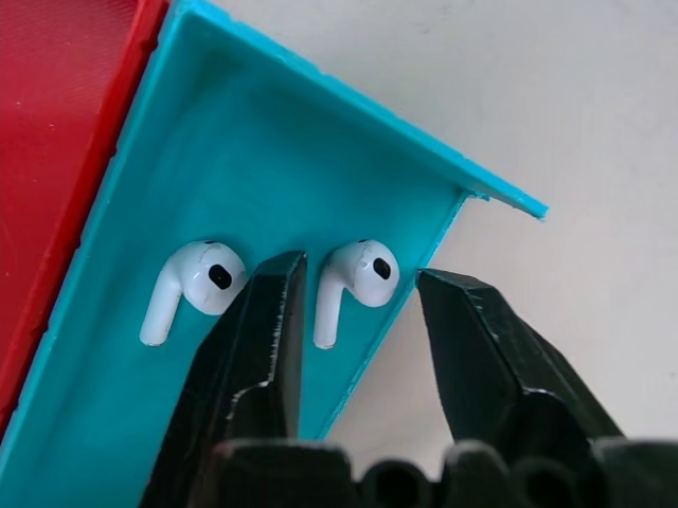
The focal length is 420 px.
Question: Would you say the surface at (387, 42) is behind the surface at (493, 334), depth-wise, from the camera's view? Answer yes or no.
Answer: Yes

